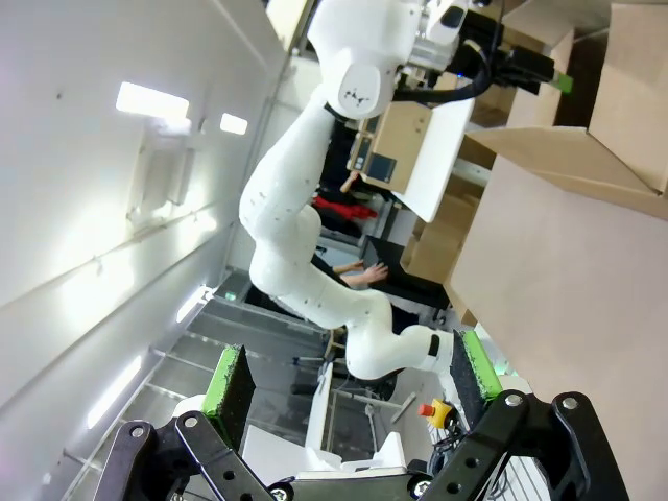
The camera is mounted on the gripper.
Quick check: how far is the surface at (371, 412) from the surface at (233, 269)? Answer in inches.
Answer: 124 inches
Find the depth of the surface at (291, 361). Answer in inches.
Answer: 175 inches
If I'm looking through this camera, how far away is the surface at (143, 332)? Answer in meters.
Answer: 3.47 meters
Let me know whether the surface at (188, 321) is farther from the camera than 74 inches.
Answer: yes
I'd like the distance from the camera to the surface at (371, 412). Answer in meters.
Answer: 3.84 meters
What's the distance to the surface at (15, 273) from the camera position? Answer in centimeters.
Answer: 161 centimeters
